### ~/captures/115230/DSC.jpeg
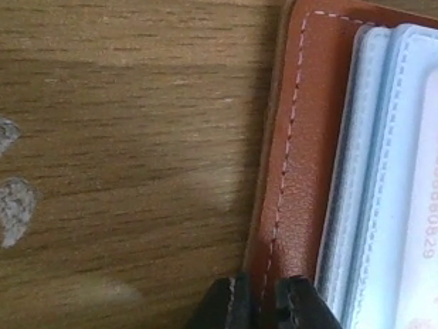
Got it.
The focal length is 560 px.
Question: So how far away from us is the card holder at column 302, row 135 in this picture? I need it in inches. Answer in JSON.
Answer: {"estimate_in": 3.8}

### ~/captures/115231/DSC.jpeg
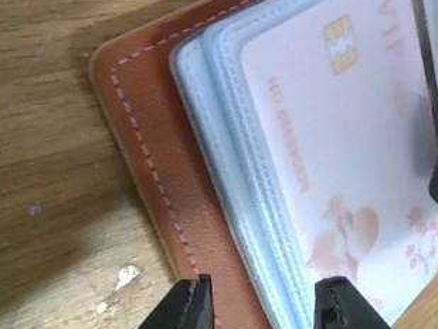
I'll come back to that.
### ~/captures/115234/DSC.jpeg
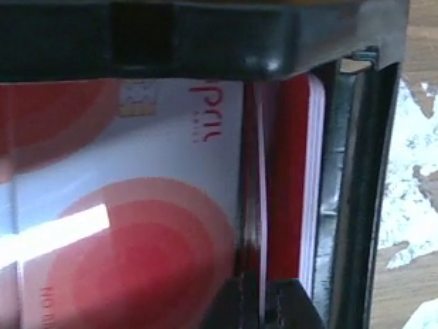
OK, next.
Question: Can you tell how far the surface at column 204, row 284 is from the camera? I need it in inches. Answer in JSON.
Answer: {"estimate_in": 5.0}

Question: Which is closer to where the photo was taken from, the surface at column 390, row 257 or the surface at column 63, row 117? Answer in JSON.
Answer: {"estimate": "surface at column 63, row 117"}

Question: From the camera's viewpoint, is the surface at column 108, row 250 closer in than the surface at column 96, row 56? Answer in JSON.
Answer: {"estimate": false}

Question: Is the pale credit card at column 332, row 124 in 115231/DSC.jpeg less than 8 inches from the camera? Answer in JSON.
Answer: {"estimate": true}

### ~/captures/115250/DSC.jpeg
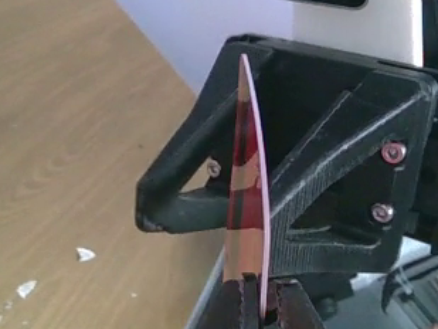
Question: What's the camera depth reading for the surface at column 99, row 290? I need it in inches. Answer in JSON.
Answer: {"estimate_in": 19.8}

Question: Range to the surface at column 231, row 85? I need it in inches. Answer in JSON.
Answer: {"estimate_in": 6.9}

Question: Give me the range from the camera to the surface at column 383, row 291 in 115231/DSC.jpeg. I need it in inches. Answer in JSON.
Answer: {"estimate_in": 5.8}

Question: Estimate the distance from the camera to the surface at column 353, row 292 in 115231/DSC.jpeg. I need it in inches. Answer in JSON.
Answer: {"estimate_in": 3.3}

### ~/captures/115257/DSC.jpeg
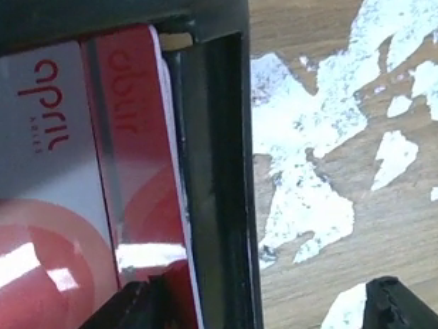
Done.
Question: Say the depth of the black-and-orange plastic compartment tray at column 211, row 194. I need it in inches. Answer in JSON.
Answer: {"estimate_in": 4.3}

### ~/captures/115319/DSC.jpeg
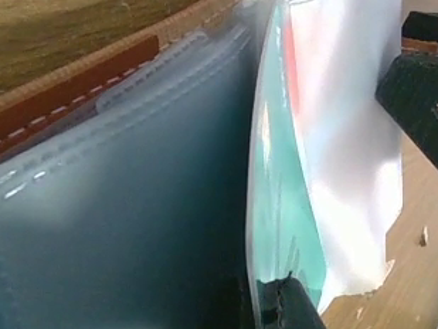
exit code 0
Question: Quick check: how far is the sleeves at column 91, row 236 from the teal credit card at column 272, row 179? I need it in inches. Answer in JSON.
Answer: {"estimate_in": 1.3}

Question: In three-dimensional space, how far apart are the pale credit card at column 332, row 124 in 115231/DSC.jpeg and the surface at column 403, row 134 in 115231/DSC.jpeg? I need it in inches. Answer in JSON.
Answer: {"estimate_in": 1.1}

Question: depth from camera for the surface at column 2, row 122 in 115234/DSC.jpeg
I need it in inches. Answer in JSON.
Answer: {"estimate_in": 4.2}

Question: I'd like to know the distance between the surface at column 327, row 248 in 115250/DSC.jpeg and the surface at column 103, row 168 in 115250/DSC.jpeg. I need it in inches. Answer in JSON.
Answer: {"estimate_in": 17.5}

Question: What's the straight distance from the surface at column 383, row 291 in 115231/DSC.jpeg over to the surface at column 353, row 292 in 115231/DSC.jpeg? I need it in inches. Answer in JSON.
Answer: {"estimate_in": 2.6}

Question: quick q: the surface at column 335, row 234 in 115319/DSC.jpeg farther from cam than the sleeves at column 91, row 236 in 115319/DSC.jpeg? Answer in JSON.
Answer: {"estimate": true}

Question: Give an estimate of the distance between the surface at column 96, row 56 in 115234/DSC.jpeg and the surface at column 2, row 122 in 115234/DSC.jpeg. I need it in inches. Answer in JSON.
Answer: {"estimate_in": 2.2}

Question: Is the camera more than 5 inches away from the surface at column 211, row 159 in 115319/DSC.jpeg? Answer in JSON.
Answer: {"estimate": false}

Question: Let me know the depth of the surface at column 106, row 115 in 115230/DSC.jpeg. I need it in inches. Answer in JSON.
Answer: {"estimate_in": 3.3}

